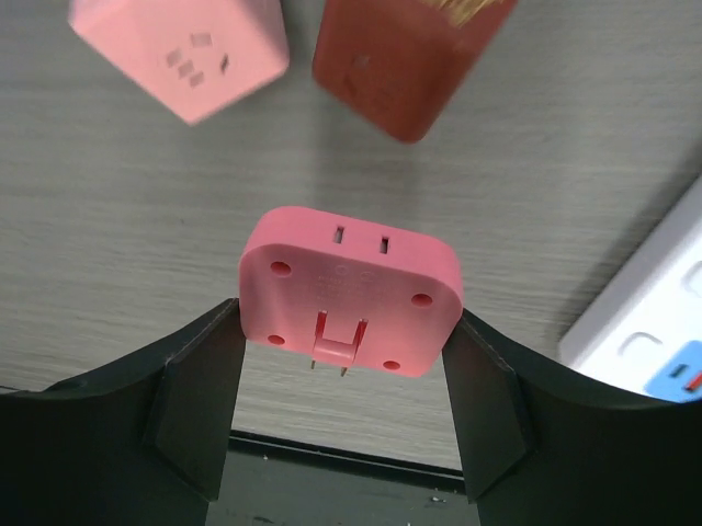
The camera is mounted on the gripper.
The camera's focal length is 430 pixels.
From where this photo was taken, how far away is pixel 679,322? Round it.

19 cm

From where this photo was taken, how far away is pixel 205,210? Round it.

26 cm

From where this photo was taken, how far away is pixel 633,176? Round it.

21 cm

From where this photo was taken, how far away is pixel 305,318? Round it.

13 cm

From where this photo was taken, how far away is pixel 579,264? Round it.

22 cm

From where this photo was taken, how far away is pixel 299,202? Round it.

24 cm

